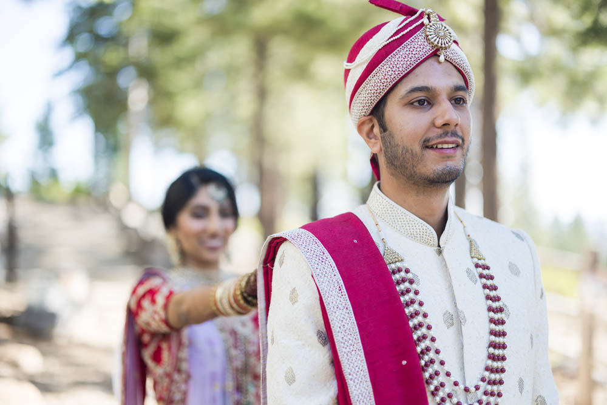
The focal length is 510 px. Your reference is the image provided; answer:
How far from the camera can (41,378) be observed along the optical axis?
616 cm

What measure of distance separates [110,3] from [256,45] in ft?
10.5

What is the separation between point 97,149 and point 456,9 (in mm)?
32179

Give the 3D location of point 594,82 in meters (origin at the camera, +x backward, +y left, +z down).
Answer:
(-5.09, -2.88, -1.18)

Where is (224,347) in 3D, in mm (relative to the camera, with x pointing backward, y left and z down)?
(-2824, 436, 798)

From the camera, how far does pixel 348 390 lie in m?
1.41

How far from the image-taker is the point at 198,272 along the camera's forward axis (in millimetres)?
3051

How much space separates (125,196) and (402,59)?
21.2 m

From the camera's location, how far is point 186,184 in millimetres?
3006

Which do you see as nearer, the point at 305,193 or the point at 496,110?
the point at 496,110

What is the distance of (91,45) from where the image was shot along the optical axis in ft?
32.5

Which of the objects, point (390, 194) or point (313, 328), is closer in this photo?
point (313, 328)

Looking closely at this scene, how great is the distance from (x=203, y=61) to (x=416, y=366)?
40.3 feet

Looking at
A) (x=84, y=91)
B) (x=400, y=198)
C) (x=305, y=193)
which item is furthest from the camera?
(x=305, y=193)

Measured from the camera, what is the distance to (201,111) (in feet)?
48.6

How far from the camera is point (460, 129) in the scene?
1.62 m

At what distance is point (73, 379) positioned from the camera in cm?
627

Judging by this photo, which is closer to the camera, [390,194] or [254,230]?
[390,194]

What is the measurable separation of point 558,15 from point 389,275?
14.5 feet

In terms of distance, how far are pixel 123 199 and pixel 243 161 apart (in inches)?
310

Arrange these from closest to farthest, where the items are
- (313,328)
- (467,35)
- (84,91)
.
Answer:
(313,328), (467,35), (84,91)

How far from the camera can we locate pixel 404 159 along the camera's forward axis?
1.63 metres

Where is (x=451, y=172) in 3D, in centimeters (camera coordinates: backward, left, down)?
(-159, -46, -9)
